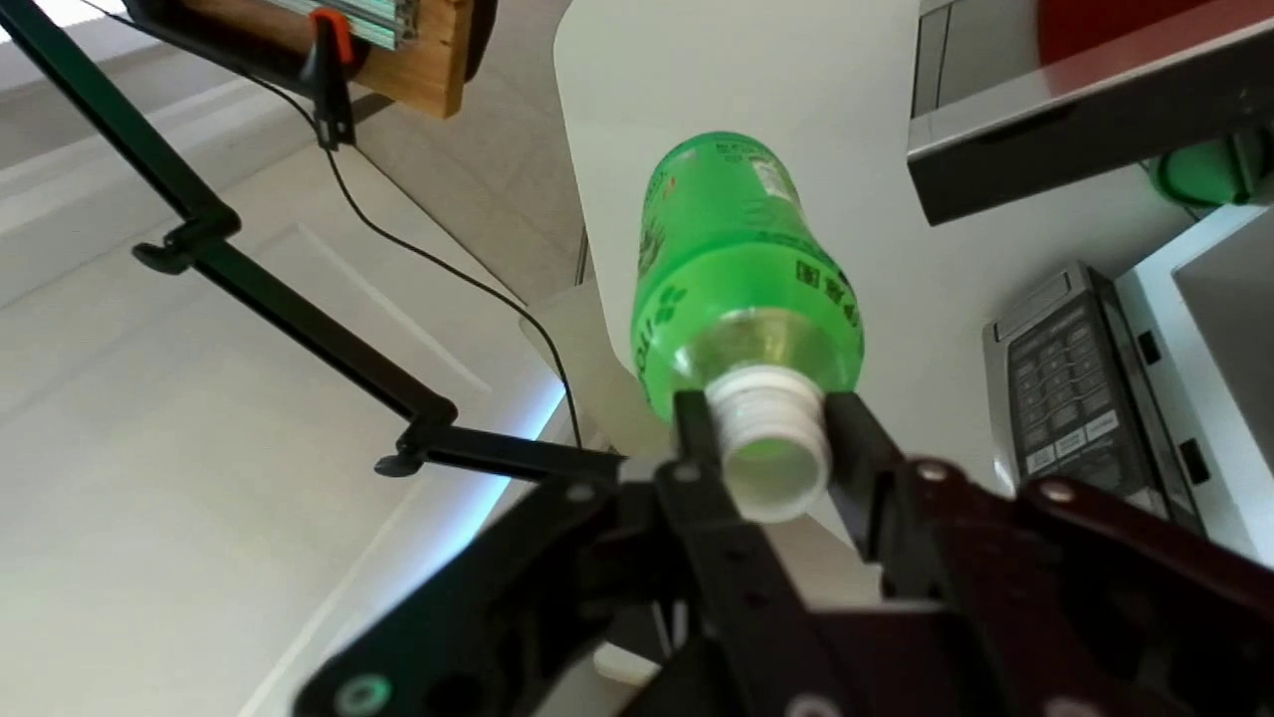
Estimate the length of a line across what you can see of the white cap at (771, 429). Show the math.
Real size ≈ 3.7 cm
Endpoints: (758, 365), (791, 519)
Apparent size = √((791 - 758)² + (519 - 365)²) = 157 px
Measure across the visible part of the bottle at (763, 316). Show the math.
Real size ≈ 6.4 cm
Endpoints: (641, 384), (842, 273)
Apparent size = √((842 - 641)² + (384 - 273)²) = 230 px
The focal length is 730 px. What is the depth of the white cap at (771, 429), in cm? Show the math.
Depth = focal length × real size / apparent size = 730 × 3.7 / 157 = 17.2 cm
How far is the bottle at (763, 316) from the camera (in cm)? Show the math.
Depth = focal length × real size / apparent size = 730 × 6.4 / 230 = 20.3 cm
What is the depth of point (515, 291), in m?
1.790
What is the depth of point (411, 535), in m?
1.422
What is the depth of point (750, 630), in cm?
8.2
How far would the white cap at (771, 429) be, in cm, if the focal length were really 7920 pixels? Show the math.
Depth = focal length × real size / apparent size = 7920 × 3.7 / 157 = 186.6 cm
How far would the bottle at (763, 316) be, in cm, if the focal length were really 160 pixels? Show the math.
Depth = focal length × real size / apparent size = 160 × 6.4 / 230 = 4.5 cm
